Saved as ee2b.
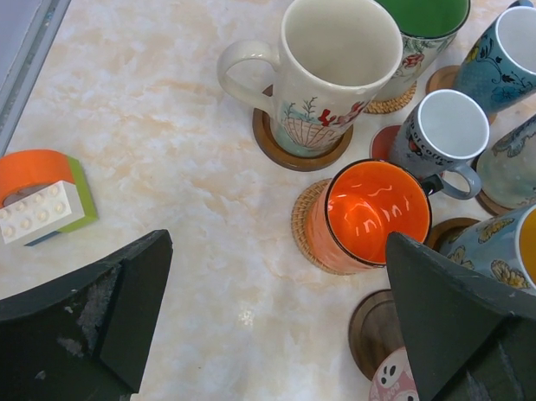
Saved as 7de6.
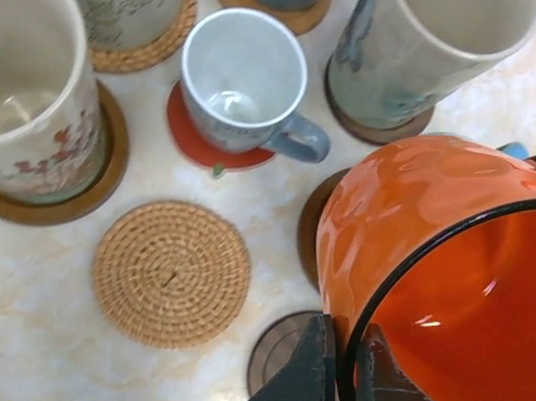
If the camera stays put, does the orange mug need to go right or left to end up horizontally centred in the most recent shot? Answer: Left.
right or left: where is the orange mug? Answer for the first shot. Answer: Right.
